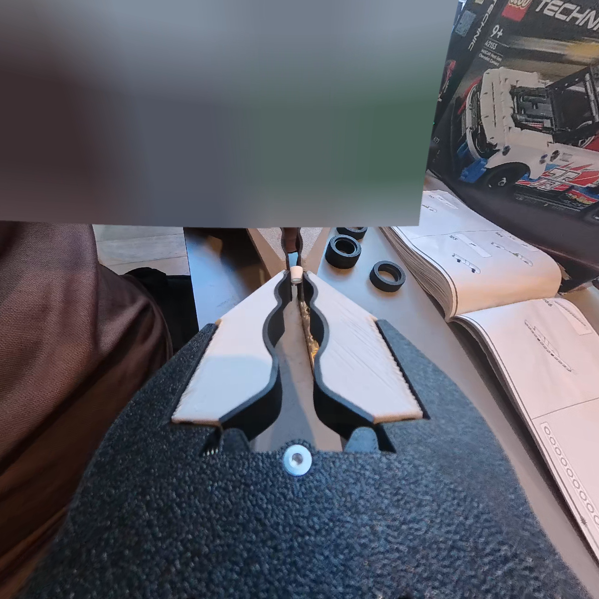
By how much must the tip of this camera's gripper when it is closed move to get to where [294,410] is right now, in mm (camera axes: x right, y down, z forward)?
(-4, 110, 65)

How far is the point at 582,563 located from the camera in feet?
0.61

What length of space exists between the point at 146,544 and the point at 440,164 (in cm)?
65.1

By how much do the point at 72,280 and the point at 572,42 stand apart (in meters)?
0.63

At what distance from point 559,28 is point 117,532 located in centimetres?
60.6

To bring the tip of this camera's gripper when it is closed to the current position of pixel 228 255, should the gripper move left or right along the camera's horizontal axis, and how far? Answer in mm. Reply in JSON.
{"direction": "left", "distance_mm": 87}

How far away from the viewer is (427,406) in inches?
2.61

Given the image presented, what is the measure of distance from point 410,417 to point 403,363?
0.060 feet

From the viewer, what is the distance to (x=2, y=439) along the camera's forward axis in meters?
0.15

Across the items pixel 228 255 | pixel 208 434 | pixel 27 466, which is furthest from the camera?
pixel 228 255

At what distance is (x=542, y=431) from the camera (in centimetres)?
22.7

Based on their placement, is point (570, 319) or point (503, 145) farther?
point (503, 145)

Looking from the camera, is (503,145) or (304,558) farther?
(503,145)

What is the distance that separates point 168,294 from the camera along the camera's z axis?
394 millimetres

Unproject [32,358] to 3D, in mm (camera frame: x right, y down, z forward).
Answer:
(-185, 41, 174)

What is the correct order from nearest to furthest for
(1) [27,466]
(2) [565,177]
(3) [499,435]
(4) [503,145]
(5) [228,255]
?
(1) [27,466] < (3) [499,435] < (5) [228,255] < (2) [565,177] < (4) [503,145]

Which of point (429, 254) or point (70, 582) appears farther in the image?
point (429, 254)

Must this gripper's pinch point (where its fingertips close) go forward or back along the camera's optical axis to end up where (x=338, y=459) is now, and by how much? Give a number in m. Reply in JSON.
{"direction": "back", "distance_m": 0.101}

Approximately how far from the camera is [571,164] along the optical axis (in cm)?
33.9

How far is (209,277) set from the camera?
285 mm

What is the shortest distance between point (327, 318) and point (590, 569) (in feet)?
0.96

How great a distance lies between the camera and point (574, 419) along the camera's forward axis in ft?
0.81

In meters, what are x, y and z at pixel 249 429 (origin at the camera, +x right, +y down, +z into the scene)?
(-0.014, 0.036, 0.069)

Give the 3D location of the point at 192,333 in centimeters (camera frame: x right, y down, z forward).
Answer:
(-15.8, 5.0, 37.0)

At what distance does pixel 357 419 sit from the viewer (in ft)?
0.21

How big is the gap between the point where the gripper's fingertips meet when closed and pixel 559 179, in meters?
0.44
